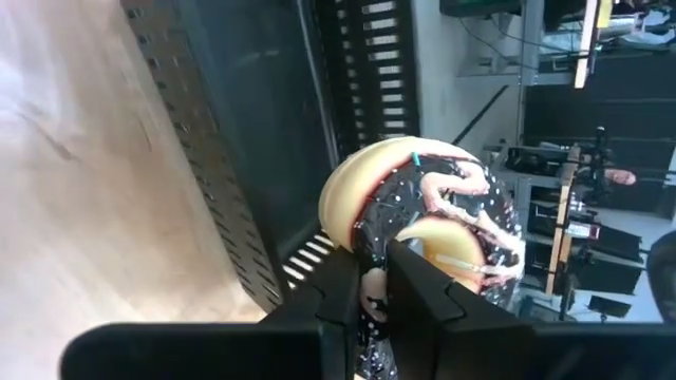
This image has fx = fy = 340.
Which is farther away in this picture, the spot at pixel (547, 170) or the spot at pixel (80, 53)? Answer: The spot at pixel (547, 170).
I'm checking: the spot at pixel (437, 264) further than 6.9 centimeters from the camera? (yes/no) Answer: Yes.
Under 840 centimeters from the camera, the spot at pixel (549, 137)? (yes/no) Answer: Yes.
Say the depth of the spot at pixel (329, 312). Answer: 6.1 centimeters.
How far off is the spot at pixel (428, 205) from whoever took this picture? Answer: 9.9 centimeters.
